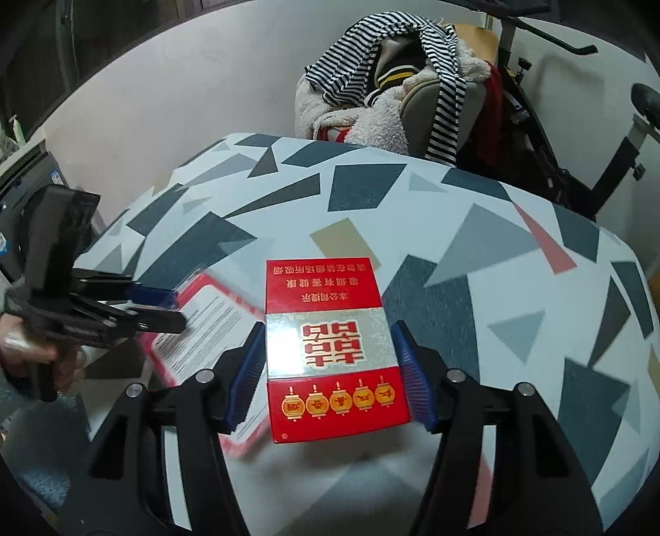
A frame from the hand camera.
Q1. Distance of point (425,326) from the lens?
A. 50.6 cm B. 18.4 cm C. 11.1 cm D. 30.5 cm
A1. B.

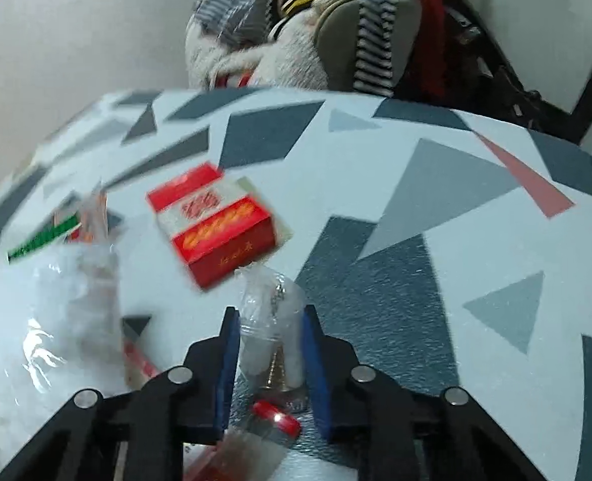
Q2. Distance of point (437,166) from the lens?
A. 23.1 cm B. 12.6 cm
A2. A.

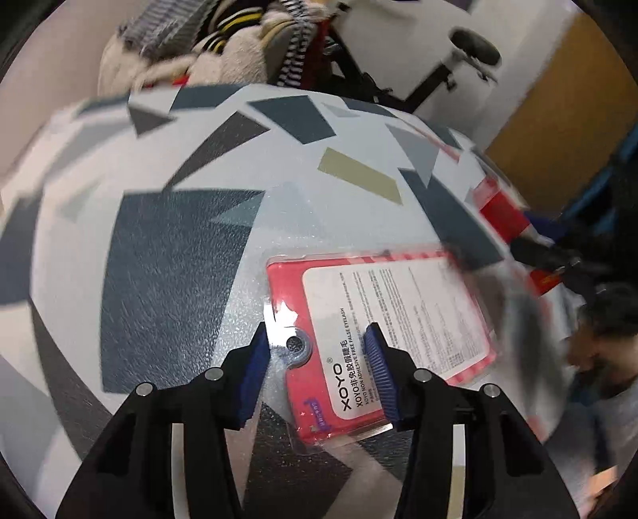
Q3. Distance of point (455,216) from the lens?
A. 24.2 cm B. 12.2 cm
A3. A.

